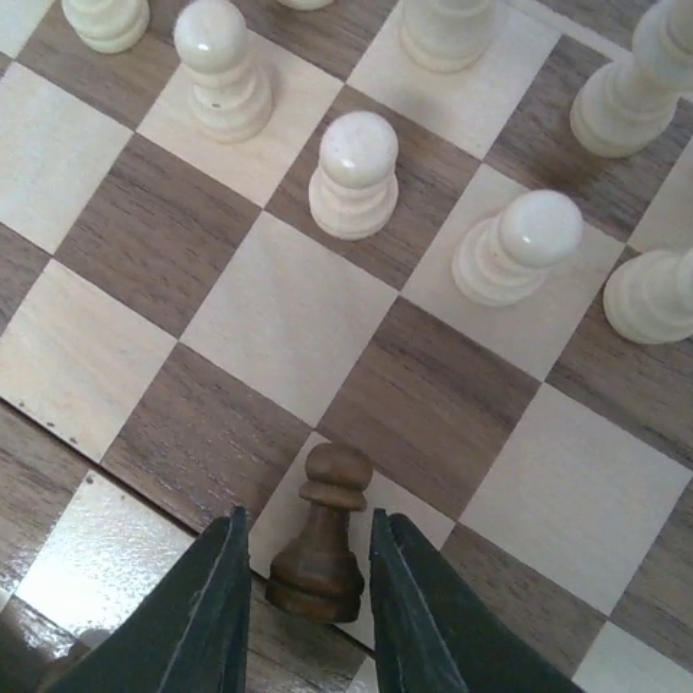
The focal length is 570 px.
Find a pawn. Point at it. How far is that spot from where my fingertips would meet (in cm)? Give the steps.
Where the fingertips would meet: at (309, 544), depth ≈ 9.6 cm
Pawn: at (316, 581), depth ≈ 9.0 cm
Ahead = object depth − fingertip depth = 9.0 − 9.6 = -0.6 cm
Right of the fingertips ≈ 0.1 cm
Down from the fingertips ≈ 0.4 cm
Straight-line distance = √(ahead² + right² + down²) = √((-0.6)² + 0.1² + 0.4²) = 0.7 cm
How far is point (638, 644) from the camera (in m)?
0.098
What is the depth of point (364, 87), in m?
0.109
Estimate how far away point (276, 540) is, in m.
0.103
